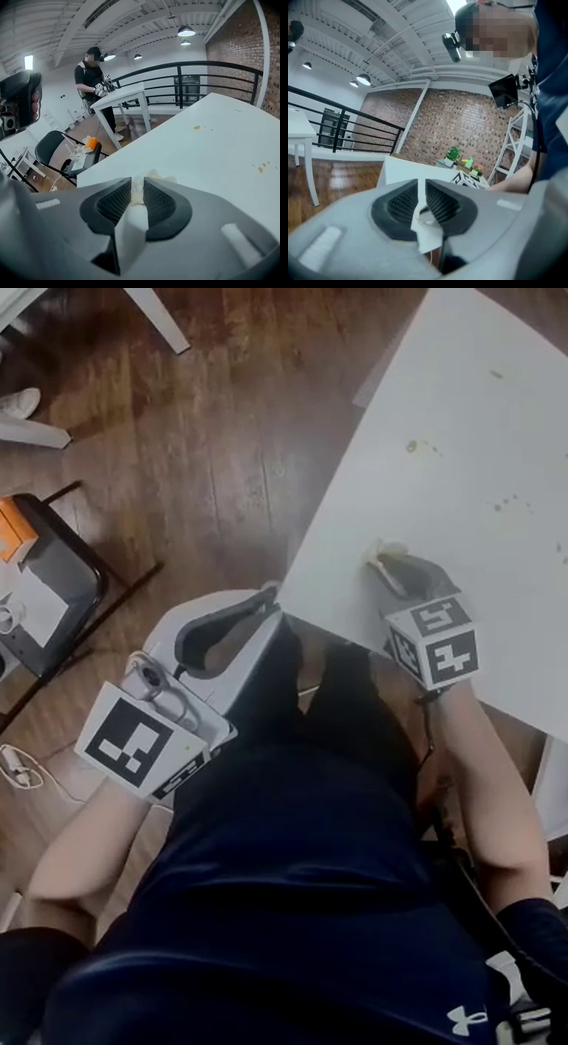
Q1. Let me know the depth of the surface at (419, 182).
A1. 0.44 metres.

Q2. Let me know the depth of the surface at (364, 95).
A2. 4.39 metres.

Q3. Let me know the depth of the surface at (409, 108).
A3. 2.36 metres.

